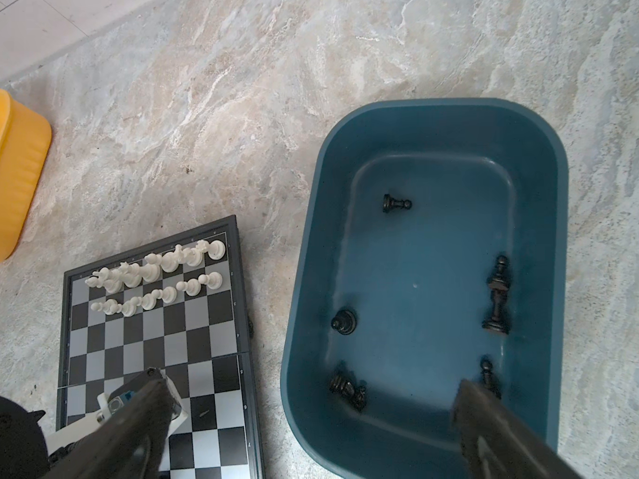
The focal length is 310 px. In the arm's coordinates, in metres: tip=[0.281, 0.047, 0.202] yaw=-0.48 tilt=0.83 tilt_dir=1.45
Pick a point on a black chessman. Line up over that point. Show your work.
Black chessman: pixel (500, 282)
Where the gripper would land: (388, 348)
Error right in the image ≈ 0.087 m
Error up in the image ≈ 0.045 m
Image right, in the arm's axes = (cos(yaw), sin(yaw)) = (cos(-0.48), sin(-0.48)) = (0.887, -0.462)
Image up, in the arm's axes = (-sin(yaw), cos(yaw)) = (0.462, 0.887)
Move = error right × image right + error up × image up = 0.087 × (0.887, -0.462) + 0.045 × (0.462, 0.887) = (0.098, 0.000) m
Goal = tip + move = (0.281, 0.047) + (0.098, 0.000) = (0.379, 0.047) m
Distance to move = √(0.098² + 0.000²) = 0.098 m
Lined up before moving (within 0.02 m)? 0.098 ≥ 0.02, so no
